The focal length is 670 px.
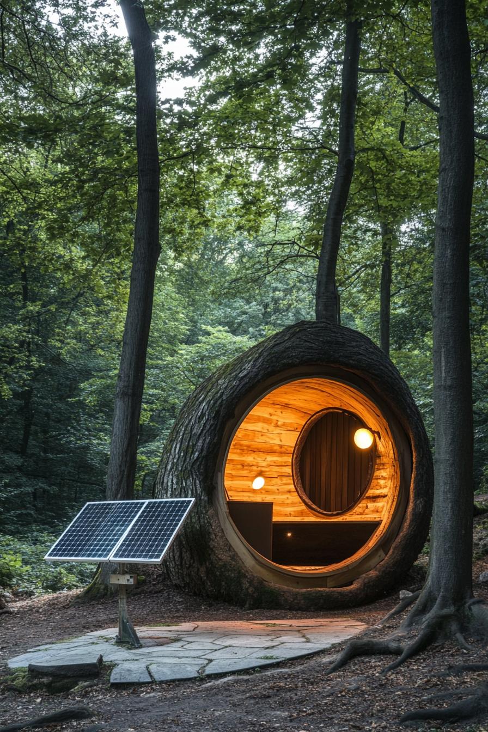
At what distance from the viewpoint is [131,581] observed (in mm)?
5055

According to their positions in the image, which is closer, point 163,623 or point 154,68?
point 163,623

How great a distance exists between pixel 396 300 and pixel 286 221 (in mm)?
6270

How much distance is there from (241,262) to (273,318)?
35.7 ft

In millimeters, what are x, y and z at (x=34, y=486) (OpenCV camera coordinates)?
(-5466, 3134, 17453)

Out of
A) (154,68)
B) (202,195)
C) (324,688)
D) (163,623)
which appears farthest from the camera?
(202,195)

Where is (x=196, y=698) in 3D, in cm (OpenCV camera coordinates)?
(-28, 195, 392)

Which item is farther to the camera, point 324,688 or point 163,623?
point 163,623

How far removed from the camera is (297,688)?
13.0 ft

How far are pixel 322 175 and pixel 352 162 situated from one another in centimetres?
187

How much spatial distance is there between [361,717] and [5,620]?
5.04 metres

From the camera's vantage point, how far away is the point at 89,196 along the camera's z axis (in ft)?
31.9

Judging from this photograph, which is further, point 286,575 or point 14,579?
point 14,579

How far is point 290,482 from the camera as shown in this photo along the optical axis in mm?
11234

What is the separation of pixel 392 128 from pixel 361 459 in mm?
6988

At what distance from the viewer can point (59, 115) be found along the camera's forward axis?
29.3 feet

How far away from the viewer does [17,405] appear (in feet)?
59.5

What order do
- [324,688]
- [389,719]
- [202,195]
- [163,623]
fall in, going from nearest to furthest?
1. [389,719]
2. [324,688]
3. [163,623]
4. [202,195]

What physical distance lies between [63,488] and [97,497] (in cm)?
101

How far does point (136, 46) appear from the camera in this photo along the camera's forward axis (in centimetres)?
827

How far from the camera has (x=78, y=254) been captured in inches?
621

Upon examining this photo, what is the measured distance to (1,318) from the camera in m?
16.8

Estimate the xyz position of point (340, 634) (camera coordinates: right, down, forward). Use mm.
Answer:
(780, 2168, 5395)
